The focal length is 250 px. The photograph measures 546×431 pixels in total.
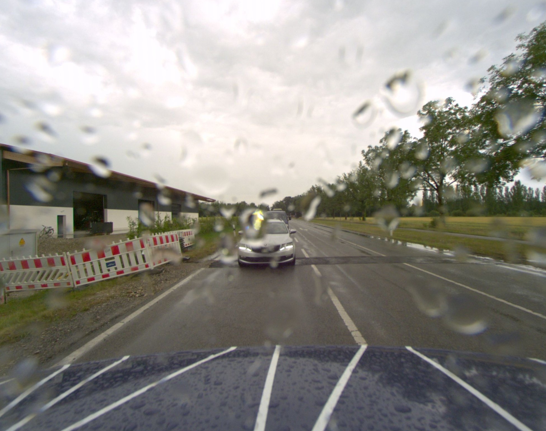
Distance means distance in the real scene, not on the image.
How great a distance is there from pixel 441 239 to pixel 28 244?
71.3 feet

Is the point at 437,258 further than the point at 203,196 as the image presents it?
No

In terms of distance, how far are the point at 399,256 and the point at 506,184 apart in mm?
14429

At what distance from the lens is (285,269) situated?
25.4 ft

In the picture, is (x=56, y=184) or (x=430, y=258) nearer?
(x=430, y=258)

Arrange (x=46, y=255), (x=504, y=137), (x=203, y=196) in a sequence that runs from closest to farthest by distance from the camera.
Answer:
(x=46, y=255), (x=504, y=137), (x=203, y=196)

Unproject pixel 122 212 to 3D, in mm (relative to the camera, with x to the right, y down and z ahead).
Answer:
(-22852, -382, 39420)

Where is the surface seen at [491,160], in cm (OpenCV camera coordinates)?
(1348, -335, 1524)

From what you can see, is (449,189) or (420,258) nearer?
(420,258)

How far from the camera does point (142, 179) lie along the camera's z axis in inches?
1404

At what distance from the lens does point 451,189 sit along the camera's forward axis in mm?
29651

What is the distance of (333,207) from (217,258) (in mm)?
72414

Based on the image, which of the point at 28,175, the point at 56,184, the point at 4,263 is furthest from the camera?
the point at 56,184

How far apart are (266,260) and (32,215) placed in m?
29.2

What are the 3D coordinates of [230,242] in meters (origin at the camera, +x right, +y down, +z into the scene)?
(-2.52, 1.65, 15.56)

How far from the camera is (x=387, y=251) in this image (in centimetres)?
1126

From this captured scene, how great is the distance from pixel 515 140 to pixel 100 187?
142 feet

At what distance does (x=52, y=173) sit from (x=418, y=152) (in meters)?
36.4

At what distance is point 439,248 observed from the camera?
38.7ft

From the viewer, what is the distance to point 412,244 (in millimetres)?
13998

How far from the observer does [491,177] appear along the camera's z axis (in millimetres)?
15551

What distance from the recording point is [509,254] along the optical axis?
34.9ft

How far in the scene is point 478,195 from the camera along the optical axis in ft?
86.7
